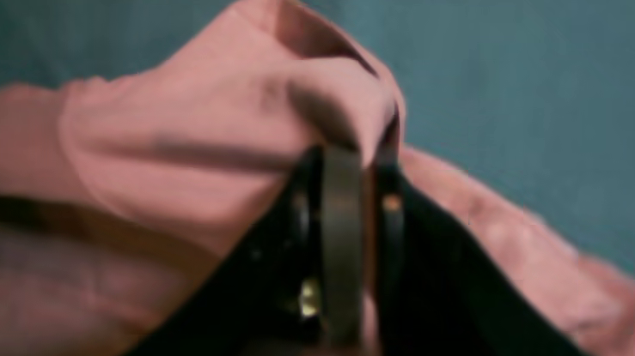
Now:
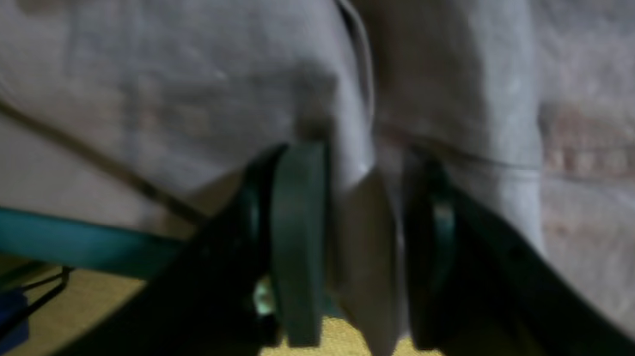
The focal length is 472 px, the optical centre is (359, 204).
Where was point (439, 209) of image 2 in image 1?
on the gripper
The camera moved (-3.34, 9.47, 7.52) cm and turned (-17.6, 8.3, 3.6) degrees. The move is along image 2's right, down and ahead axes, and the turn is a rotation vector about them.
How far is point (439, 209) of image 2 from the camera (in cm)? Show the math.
Same point in image 1: it moves with the camera, so can't triangulate
Depth ~ 8.5 cm
